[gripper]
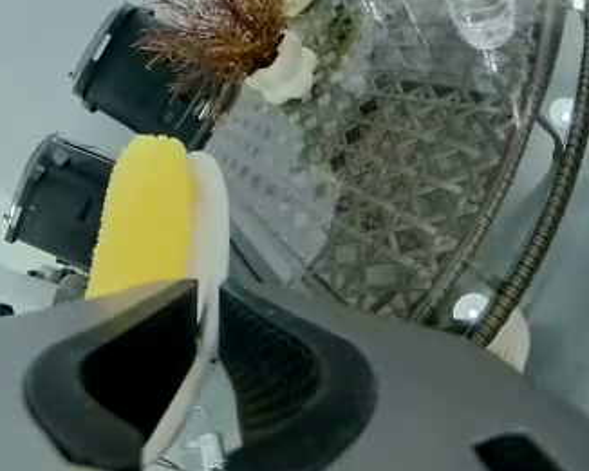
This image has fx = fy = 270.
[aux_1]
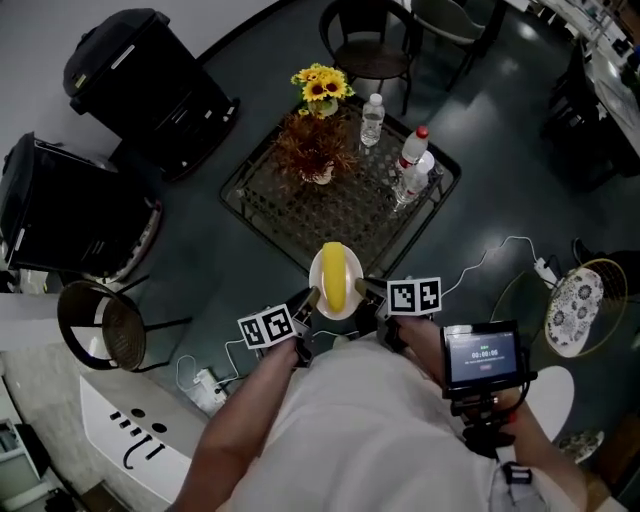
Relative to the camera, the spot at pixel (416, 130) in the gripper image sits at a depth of 286 millimetres.
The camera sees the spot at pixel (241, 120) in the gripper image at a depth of 506 millimetres.
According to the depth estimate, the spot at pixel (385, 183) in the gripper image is 296 millimetres from the camera.
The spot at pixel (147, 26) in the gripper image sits 848 millimetres from the camera.
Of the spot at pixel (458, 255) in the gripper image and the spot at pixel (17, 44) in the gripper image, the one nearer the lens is the spot at pixel (458, 255) in the gripper image.
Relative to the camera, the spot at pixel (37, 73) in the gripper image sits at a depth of 952 millimetres.
